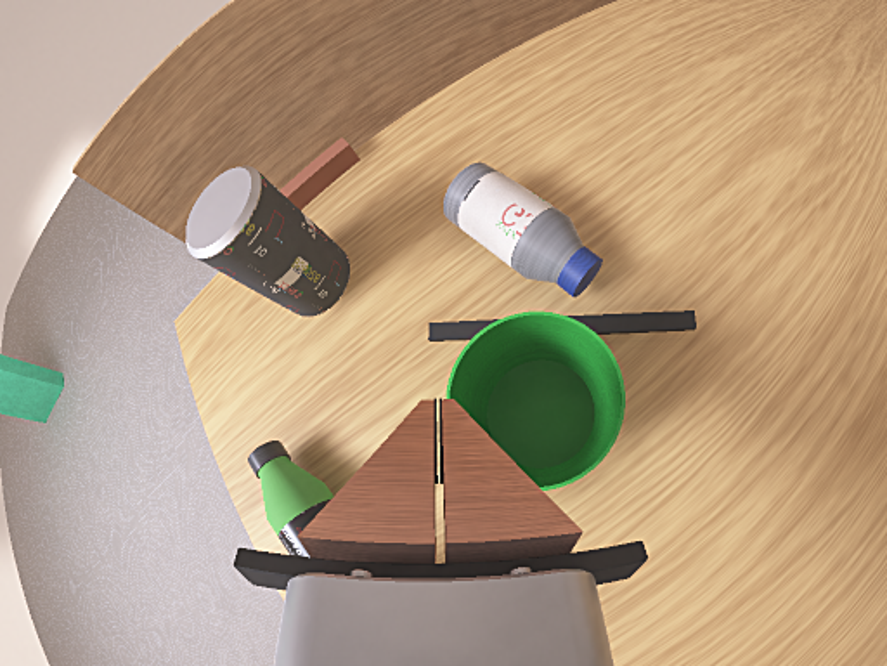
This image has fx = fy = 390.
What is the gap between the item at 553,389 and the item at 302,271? 135 mm.
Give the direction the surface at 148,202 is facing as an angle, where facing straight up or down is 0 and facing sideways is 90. 90°.
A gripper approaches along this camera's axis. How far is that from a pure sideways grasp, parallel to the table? 67°.
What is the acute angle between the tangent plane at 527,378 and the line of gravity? 90°.
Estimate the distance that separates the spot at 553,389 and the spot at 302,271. 181 mm.
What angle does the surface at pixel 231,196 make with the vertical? 90°.
